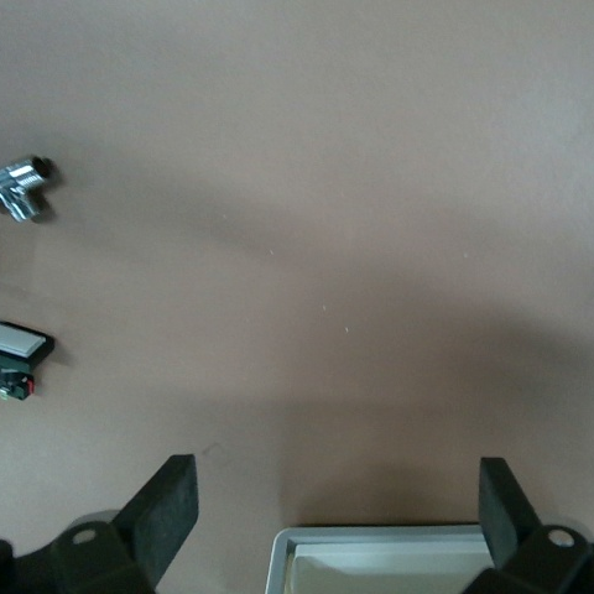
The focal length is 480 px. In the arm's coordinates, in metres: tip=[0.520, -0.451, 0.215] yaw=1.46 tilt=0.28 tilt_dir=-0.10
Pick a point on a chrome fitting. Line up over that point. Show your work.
Chrome fitting: pixel (11, 188)
Where the gripper would land: (352, 279)
Error right in the picture ≈ -0.233 m
Error up in the picture ≈ 0.077 m
Picture right, in the arm's axes = (cos(yaw), sin(yaw)) = (cos(1.46), sin(1.46)) = (0.111, 0.994)
Picture up, in the arm's axes = (-sin(yaw), cos(yaw)) = (-0.994, 0.111)
Move = error right × picture right + error up × picture up = -0.233 × (0.111, 0.994) + 0.077 × (-0.994, 0.111) = (-0.102, -0.223) m
Target = tip + move = (0.520, -0.451) + (-0.102, -0.223) = (0.418, -0.674) m
Distance to move = √((-0.102)² + (-0.223)²) = 0.245 m
Lined up before the move (within 0.02 m)? 0.245 ≥ 0.02, so no
